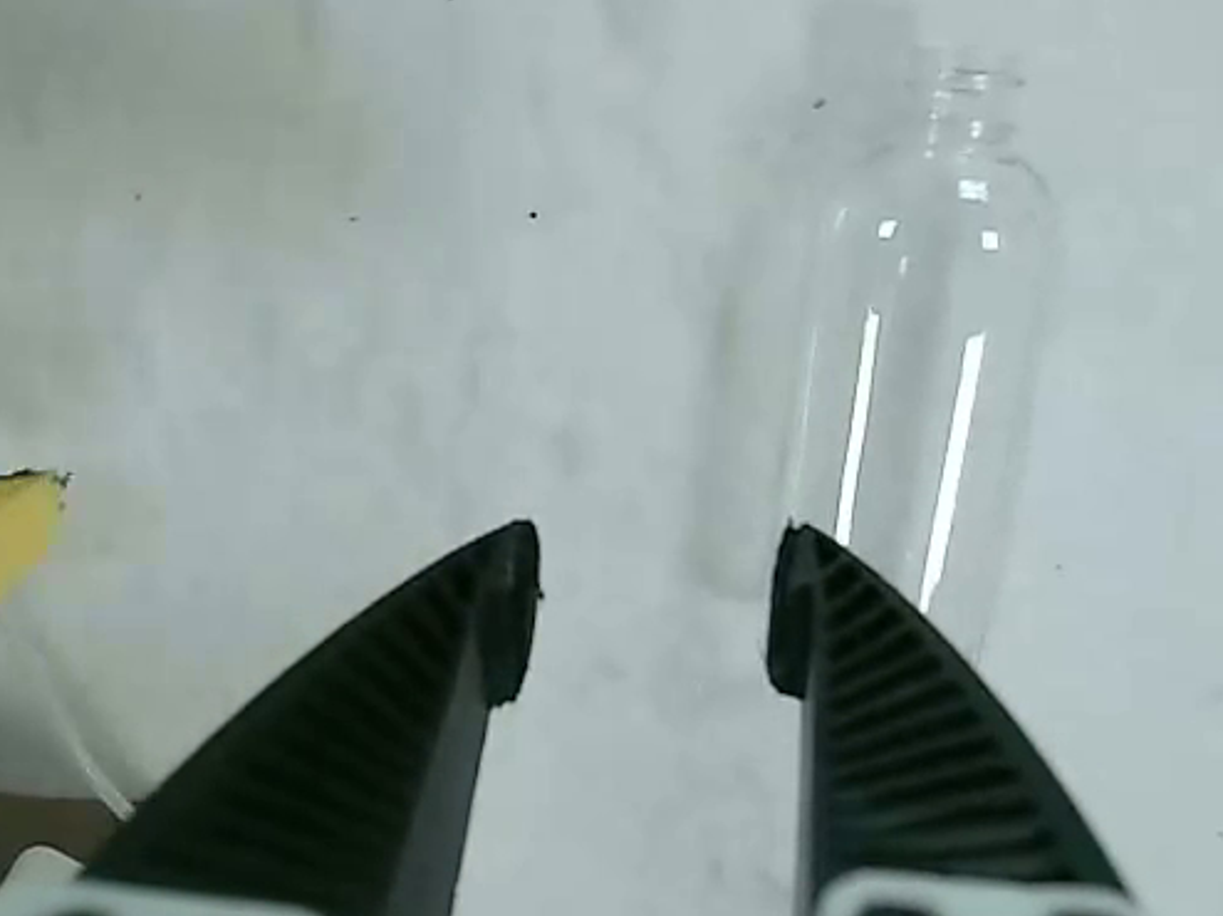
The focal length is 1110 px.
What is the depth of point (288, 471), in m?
0.211
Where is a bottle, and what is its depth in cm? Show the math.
Pixel: (934, 261)
Opposite edges: (807, 330), (1037, 371)
Span in the image = √((1037 - 807)² + (371 - 330)²) = 234 px
Physical span ≈ 4.7 cm
Distance from the camera = focal length × physical span / span in the image = 1110 × 4.7 / 234 = 22.3 cm
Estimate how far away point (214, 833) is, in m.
0.088
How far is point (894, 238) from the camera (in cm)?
21.0
